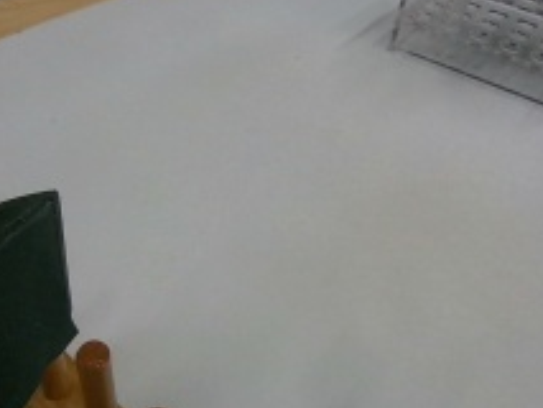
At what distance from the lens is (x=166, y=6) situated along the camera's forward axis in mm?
470

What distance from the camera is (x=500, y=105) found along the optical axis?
41.1cm

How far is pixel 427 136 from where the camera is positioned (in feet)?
1.229

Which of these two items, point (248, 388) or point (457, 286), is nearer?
point (248, 388)

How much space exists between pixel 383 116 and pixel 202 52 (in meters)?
0.147

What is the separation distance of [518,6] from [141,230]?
0.303 m

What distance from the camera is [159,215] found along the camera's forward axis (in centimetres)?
29.9

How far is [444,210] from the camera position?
1.064 ft

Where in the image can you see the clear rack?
(516,19)

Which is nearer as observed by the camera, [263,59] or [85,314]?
[85,314]

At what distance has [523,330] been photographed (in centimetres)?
26.8

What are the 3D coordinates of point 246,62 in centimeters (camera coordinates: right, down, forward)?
(-1.9, -10.8, 41.9)

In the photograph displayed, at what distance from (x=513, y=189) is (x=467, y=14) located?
0.484 feet

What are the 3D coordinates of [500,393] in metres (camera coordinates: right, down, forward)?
(0.101, 0.084, 0.243)

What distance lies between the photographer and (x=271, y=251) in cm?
28.9

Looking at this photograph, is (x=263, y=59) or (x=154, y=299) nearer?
(x=154, y=299)

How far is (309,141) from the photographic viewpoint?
0.358 metres

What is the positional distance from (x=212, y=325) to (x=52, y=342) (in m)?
0.175
